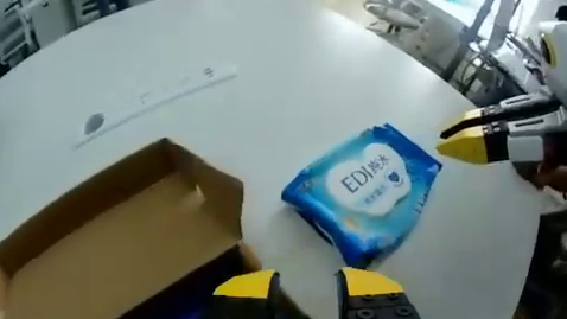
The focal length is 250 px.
<question>How wide is the blue wipes pack, for grasping purposes (m)? Answer in JSON.</question>
<answer>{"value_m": 0.12}</answer>
<question>For my depth test, please say which of the blue wipes pack and the brown cardboard shoe box is the farther object. Answer in JSON.</question>
<answer>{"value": "blue wipes pack"}</answer>
